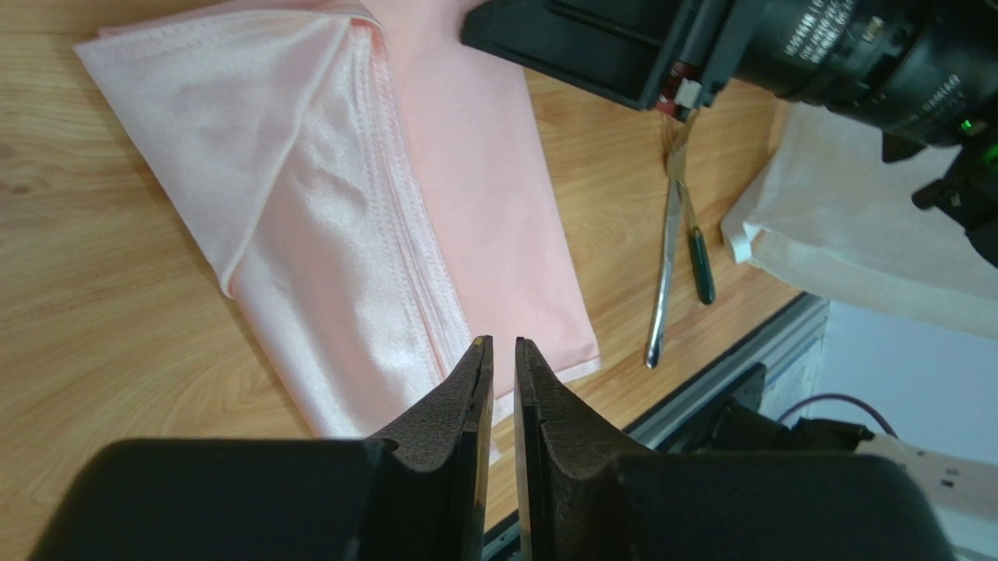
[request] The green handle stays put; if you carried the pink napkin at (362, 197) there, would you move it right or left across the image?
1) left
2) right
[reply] 2
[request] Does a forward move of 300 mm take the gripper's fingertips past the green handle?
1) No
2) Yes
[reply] 2
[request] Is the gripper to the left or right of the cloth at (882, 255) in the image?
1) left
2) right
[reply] 1
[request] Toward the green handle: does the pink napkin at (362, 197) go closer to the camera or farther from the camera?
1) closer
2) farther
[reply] 2
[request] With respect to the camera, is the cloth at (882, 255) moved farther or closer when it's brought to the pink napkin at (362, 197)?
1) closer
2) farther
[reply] 1
